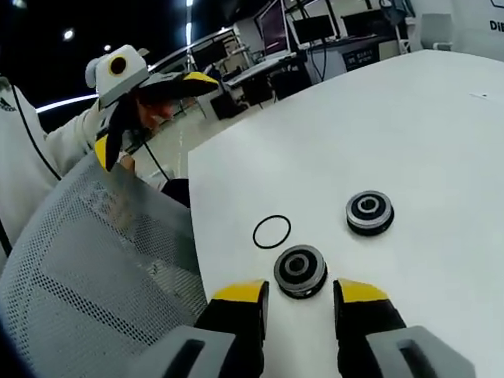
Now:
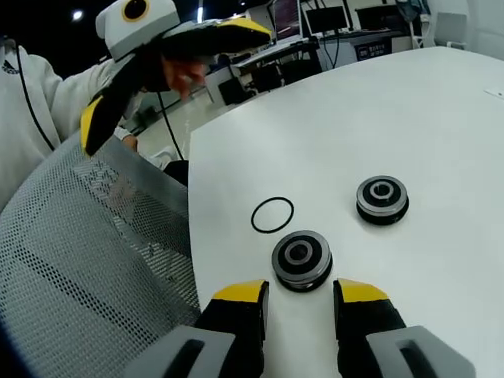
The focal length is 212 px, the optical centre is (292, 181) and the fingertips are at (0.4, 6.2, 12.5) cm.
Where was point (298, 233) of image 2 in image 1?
[296, 247]
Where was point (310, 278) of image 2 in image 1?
[308, 286]
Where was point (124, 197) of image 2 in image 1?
[126, 218]
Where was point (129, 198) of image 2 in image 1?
[131, 219]
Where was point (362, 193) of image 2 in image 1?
[351, 208]
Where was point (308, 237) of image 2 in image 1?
[305, 251]
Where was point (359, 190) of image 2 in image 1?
[348, 206]
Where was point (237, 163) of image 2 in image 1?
[235, 184]
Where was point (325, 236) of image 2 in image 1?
[320, 249]
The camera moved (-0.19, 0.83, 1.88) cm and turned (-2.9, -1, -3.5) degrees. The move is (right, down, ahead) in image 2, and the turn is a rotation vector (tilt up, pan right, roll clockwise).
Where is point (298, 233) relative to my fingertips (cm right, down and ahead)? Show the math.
Same point in image 1: (296, 247)
Lens distortion: small
With the camera's turn undone = (296, 247) rotated by (2.9, 1, 3.5) degrees = (296, 236)
Shift in y = 236 - 233 = 3 px, too small to triangulate
Depth by eye ≈ 15.2 cm
Right of the camera = (x - centre x) · depth / focal length = (298 - 292) · 15.2 / 212 = 0.4 cm
Down from the camera = (y - centre y) · depth / focal length = (233 - 181) · 15.2 / 212 = 3.7 cm
Offset = (right, down, depth) - fingertips = (0.4, 3.7, 15.2) - (0.4, 6.2, 12.5) = (0.0, -2.5, 2.7) cm
Between the fingers? no
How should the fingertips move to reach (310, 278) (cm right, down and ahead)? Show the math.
Same point in image 1: (308, 286)
Lens distortion: small
With the camera's turn undone = (308, 286) rotated by (2.9, 1, 3.5) degrees = (305, 274)
Shift in x = 305 - 310 = -5 px, too small to triangulate
Depth by eye ≈ 12.3 cm
Right of the camera ≈ 1.1 cm
Down from the camera ≈ 6.1 cm
Offset = (right, down, depth) - fingertips = (1.1, 6.1, 12.3) - (0.4, 6.2, 12.5) = (0.7, -0.1, -0.2) cm
Between the fingers? yes
